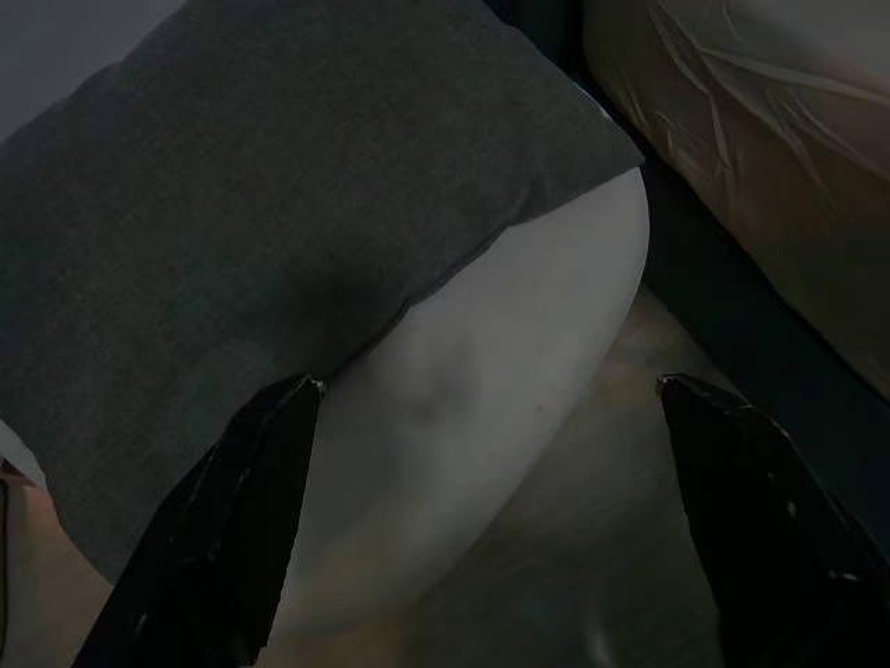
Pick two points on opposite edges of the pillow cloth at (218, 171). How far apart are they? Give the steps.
Real size ~ 21.7 cm
Edges: (128, 57), (360, 351)
Apparent size = sqrt((360 - 128)**2 + (351 - 57)**2) = 375 px
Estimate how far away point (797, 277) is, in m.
0.527
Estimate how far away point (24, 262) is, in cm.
27.5
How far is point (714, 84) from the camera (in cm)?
49.6
